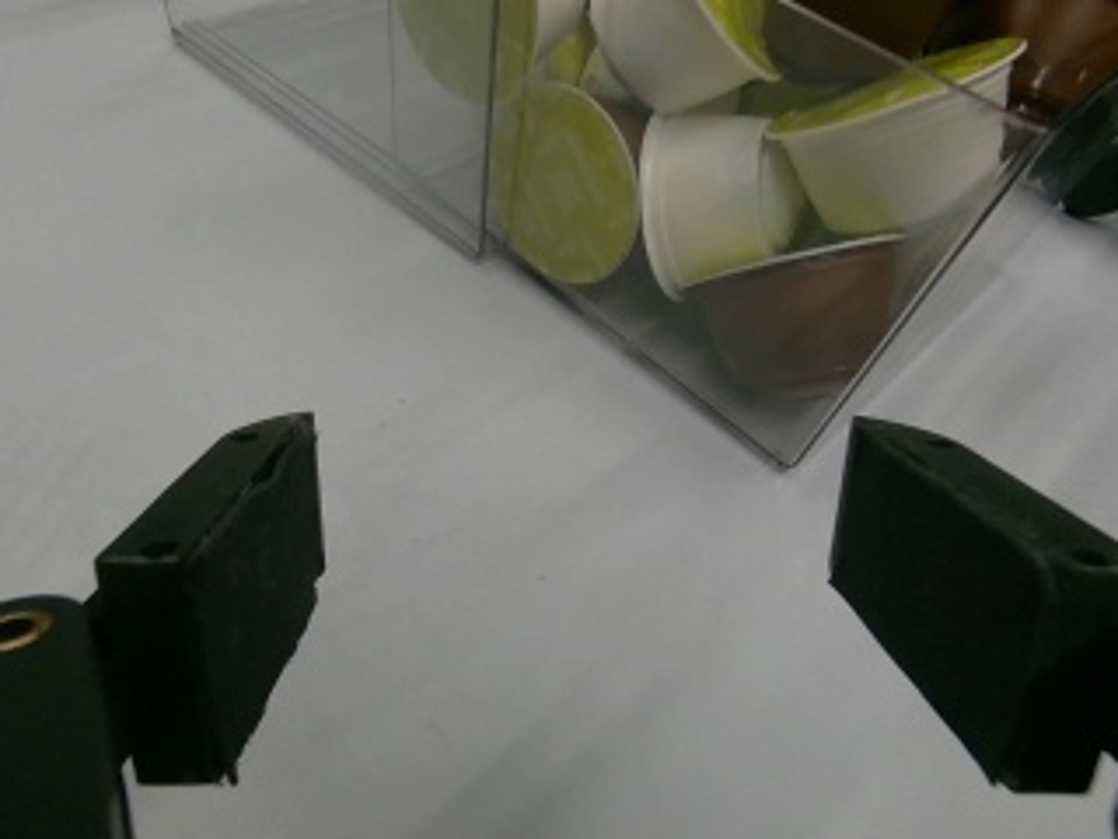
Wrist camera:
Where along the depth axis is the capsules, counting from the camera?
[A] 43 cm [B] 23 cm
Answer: B
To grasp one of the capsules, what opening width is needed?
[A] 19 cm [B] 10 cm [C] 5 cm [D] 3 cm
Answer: C
